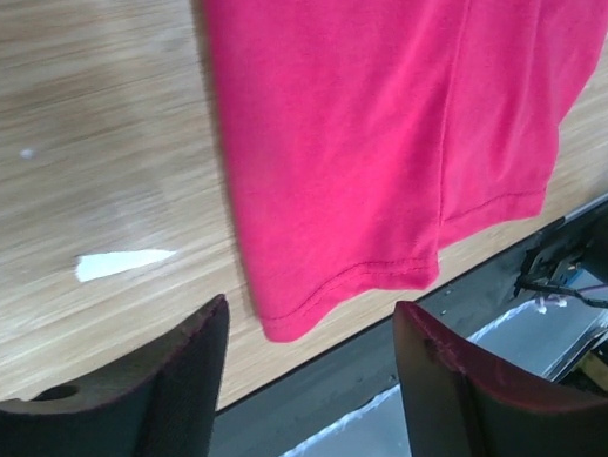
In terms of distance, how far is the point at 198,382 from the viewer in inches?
4.21

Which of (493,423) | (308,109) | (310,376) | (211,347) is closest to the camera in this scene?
(493,423)

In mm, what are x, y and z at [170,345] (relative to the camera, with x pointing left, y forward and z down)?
(29, 101, 26)

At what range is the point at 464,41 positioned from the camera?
195 mm

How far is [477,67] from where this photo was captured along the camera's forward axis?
207 mm

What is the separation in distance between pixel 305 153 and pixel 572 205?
0.992 ft

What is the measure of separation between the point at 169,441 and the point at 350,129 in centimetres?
14.0

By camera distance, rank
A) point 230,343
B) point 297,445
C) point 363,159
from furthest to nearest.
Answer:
point 297,445
point 230,343
point 363,159

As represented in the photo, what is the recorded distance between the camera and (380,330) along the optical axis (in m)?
0.327

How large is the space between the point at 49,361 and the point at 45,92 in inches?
4.37

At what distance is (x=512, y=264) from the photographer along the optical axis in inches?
15.16

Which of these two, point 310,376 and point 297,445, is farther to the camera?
point 297,445

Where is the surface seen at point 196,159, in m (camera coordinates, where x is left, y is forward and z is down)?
(0.038, 0.165, -0.024)

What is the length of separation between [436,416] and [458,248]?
240 mm

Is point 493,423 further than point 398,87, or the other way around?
point 398,87

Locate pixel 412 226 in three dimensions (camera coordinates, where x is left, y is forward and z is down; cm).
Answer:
(-5.6, 23.7, -0.1)

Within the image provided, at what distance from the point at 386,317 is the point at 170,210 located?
0.200 meters

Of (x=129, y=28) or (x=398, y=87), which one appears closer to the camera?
(x=129, y=28)

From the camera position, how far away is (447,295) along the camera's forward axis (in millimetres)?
354

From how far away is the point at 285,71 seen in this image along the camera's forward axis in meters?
0.159

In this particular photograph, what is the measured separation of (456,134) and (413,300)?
0.146 metres

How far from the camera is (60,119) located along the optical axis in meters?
0.134

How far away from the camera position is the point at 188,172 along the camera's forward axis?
0.546 feet
